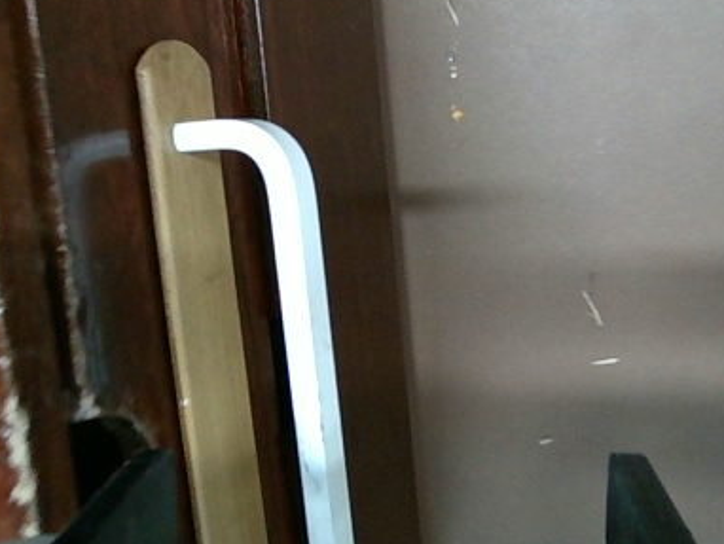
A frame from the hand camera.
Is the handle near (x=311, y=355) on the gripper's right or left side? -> Left.
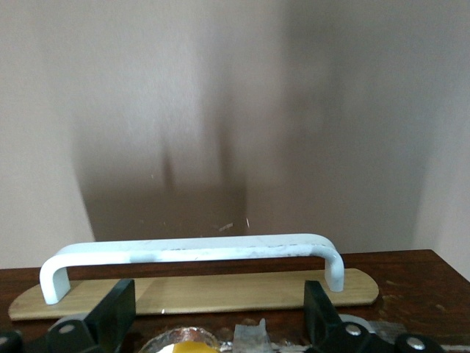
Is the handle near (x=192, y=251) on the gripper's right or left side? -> Left.
